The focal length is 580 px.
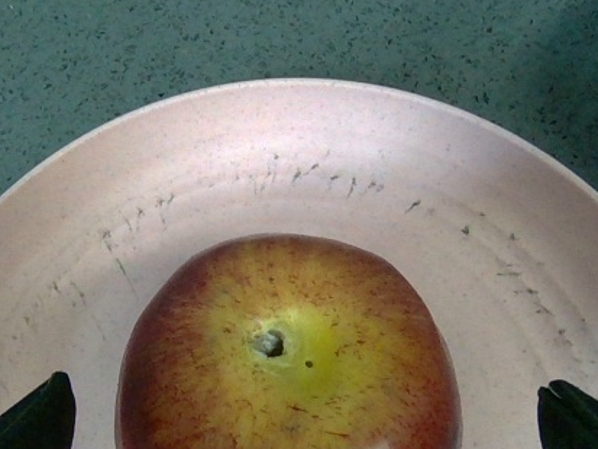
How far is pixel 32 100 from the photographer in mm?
233

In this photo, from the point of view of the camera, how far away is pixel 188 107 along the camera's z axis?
195mm

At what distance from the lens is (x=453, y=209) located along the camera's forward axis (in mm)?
194

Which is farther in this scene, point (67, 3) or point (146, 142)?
point (67, 3)

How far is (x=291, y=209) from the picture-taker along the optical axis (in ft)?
0.655

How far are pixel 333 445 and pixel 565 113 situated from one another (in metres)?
0.175

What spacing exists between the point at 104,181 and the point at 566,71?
175 millimetres

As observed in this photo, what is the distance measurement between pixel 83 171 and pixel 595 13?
0.206 meters

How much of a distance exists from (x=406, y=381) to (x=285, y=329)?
2.3 cm

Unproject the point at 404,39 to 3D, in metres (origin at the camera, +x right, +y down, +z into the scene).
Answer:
(0.042, -0.073, 0.243)

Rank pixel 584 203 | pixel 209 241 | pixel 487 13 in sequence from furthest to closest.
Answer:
pixel 487 13, pixel 209 241, pixel 584 203

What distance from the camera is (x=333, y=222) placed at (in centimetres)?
19.7

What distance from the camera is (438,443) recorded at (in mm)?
100

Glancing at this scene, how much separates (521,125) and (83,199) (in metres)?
0.159

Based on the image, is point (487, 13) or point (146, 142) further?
point (487, 13)

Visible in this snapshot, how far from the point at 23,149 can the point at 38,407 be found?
165 mm

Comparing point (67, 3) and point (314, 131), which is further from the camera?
point (67, 3)

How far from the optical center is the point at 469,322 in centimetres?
18.0

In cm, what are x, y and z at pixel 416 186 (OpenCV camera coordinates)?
(3.8, -1.2, 19.8)

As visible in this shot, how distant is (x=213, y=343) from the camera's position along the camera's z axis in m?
0.102

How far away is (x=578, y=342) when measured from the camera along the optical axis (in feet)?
0.564

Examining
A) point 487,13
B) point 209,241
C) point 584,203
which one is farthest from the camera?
point 487,13

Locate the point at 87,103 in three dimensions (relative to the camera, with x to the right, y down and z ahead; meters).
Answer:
(-0.086, -0.049, 0.232)
